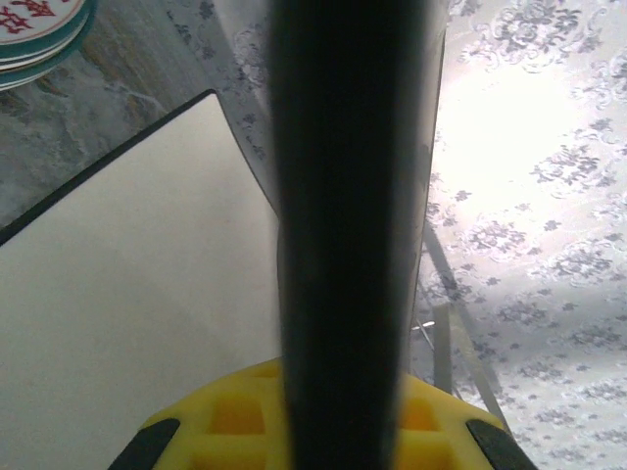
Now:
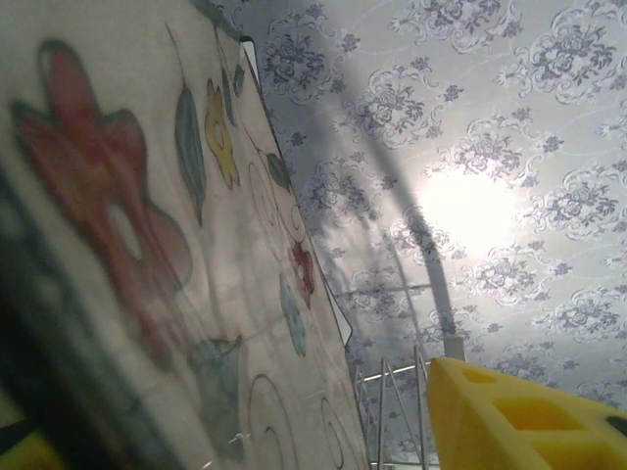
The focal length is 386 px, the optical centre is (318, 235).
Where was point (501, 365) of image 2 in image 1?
[503, 312]
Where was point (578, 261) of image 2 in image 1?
[566, 217]
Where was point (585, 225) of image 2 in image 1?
[569, 184]
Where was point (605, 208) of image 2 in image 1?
[587, 166]
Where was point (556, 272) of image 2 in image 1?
[546, 229]
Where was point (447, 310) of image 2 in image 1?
[446, 270]
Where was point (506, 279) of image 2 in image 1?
[498, 239]
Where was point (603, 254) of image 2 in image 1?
[590, 208]
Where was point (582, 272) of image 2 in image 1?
[571, 226]
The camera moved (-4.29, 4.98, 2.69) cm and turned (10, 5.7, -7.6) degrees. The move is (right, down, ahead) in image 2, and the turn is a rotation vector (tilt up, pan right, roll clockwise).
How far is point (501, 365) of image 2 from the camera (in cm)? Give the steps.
In image 1: (503, 312)
Lens distortion: small
With the camera's turn undone = (503, 312) rotated by (-10, -5.7, 7.6) degrees = (450, 403)
Shift in x = 450 - 501 = -51 px
Pixels from centre = 450 - 318 = 132 px
Depth = (focal length * move right - pixels from centre * move ahead) / shift = (386 * (-4.29) - 132 * 2.69) / (-51) = (-1655.94 - 355.08) / (-51) = -2011.02 / (-51) = 39.4 cm
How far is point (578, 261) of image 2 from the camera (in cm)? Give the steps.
In image 1: (566, 217)
Lens distortion: small
With the camera's turn undone = (566, 217) rotated by (-10, -5.7, 7.6) degrees = (514, 313)
Shift in x = 514 - 578 = -64 px
Pixels from centre = 514 - 318 = 196 px
Depth = (focal length * move right - pixels from centre * move ahead) / shift = (386 * (-4.29) - 196 * 2.69) / (-64) = (-1655.94 - 527.24) / (-64) = -2183.18 / (-64) = 34.1 cm
